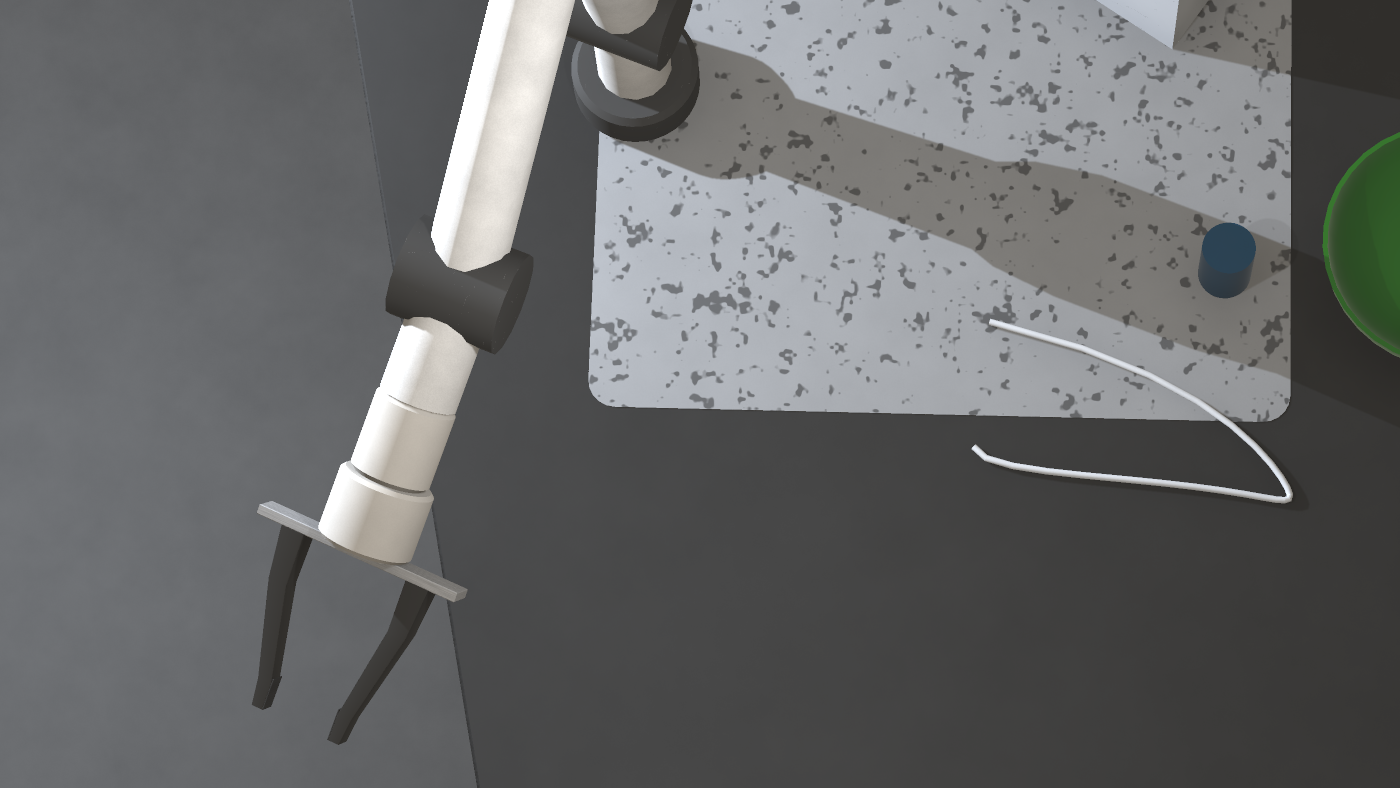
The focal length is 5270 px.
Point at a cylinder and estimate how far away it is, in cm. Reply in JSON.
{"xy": [1226, 260], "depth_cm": 318.4}
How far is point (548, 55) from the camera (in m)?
2.881
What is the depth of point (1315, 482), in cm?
319.1
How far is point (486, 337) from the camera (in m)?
2.938
